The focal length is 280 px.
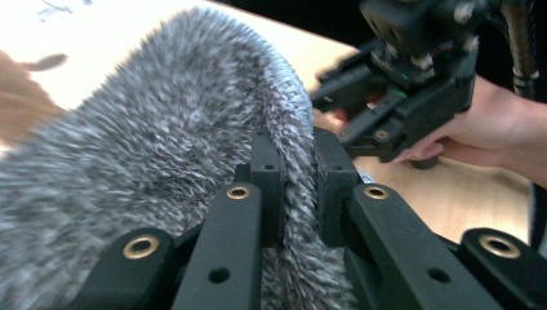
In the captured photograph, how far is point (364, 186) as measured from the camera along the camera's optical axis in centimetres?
7.9

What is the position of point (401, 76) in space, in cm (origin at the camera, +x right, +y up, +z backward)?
(7.5, 4.6, -16.2)

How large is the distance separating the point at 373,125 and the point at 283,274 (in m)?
0.111

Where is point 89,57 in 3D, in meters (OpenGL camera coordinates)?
(-0.228, 0.121, -0.344)

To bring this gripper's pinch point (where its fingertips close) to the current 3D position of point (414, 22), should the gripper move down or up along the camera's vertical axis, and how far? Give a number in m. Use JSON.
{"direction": "up", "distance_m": 0.059}

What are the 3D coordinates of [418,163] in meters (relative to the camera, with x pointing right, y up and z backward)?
(0.124, -0.007, -0.239)

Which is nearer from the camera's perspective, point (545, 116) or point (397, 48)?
point (397, 48)

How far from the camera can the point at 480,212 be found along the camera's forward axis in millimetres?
224

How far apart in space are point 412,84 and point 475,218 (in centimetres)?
13.5

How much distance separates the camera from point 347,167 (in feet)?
0.278

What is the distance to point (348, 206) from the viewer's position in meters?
0.081

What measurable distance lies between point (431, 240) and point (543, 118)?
0.201 meters

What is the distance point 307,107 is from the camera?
10.9cm

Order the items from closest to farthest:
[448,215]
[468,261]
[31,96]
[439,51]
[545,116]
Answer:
[468,261], [439,51], [545,116], [448,215], [31,96]

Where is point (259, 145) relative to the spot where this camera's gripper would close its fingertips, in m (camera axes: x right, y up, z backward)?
(-0.010, -0.001, 0.008)

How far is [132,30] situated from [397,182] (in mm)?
392

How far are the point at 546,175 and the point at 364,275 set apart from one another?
9.27 inches

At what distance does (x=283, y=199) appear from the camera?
89 millimetres

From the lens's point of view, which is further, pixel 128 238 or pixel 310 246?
pixel 310 246

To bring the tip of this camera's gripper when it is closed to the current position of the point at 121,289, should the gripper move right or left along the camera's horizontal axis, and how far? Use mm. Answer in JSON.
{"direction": "left", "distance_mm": 32}

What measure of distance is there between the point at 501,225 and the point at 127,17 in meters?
0.509

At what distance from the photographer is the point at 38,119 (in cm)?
27.3

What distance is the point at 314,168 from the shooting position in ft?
0.310

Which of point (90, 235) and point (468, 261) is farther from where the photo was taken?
point (90, 235)

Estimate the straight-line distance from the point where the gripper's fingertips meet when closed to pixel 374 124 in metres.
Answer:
0.082

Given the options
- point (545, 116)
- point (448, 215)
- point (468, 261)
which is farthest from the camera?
point (448, 215)

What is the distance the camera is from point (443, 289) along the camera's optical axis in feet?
0.155
